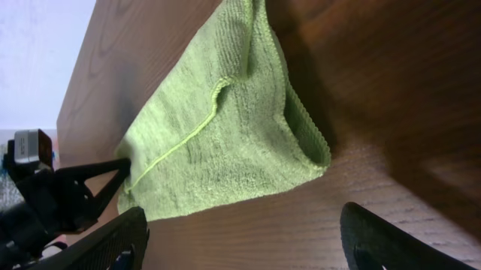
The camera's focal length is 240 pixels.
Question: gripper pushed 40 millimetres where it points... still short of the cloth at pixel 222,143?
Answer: yep

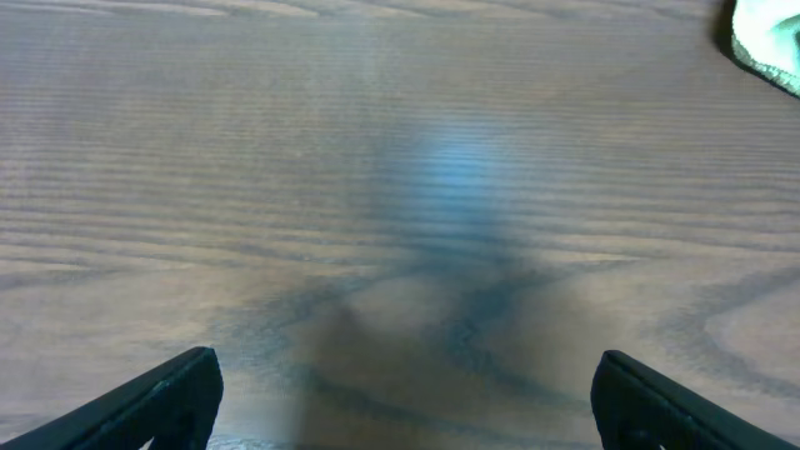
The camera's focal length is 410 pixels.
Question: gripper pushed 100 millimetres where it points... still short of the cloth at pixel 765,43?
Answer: yep

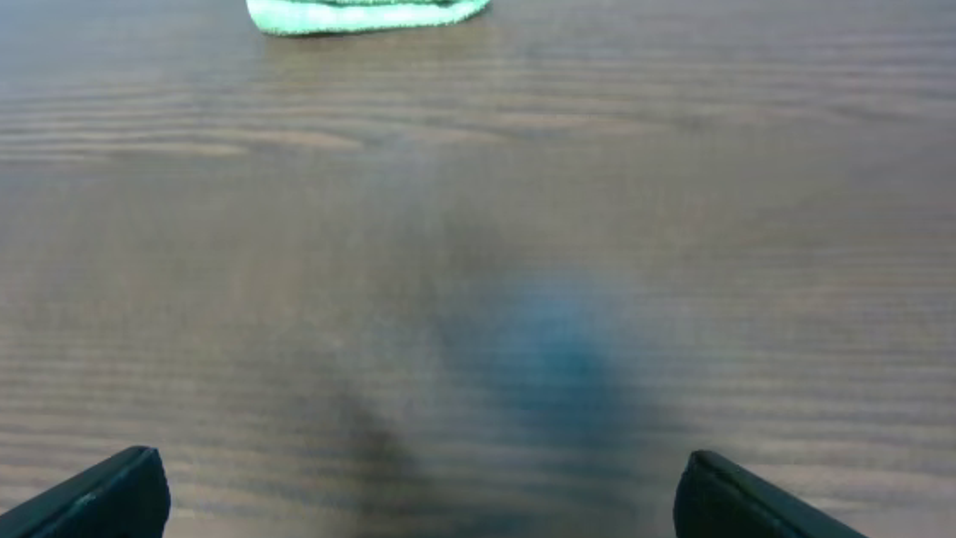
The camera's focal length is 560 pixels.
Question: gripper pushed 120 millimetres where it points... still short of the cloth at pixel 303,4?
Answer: yep

